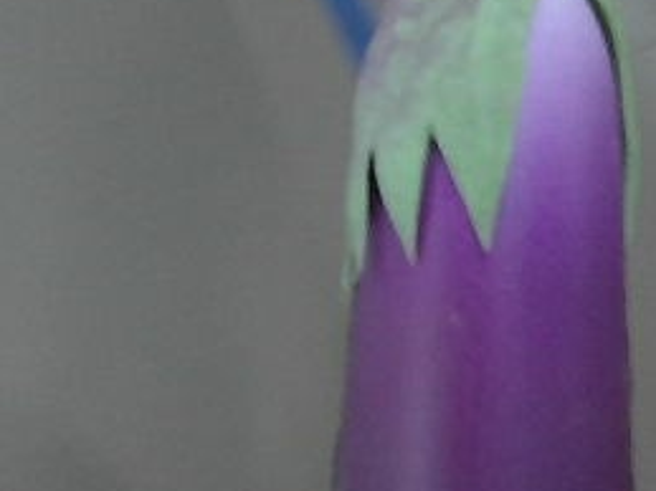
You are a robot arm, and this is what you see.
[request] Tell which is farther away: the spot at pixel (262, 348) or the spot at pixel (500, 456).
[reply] My answer is the spot at pixel (262, 348).
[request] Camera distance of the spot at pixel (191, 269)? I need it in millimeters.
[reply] Approximately 290 mm.
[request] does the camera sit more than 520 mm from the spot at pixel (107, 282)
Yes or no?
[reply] no
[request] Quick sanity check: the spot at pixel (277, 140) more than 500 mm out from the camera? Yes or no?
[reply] no
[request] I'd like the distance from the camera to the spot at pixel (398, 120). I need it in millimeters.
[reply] About 140 mm.
